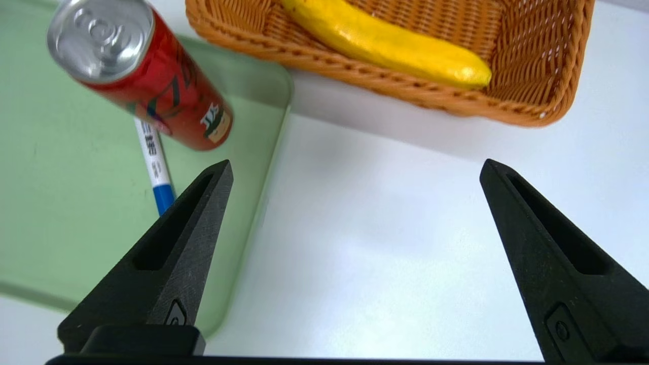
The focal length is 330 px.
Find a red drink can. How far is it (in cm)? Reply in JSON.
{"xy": [172, 92], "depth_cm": 19.9}
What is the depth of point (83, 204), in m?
0.299
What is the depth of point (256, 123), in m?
0.315
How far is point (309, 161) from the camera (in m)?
0.312
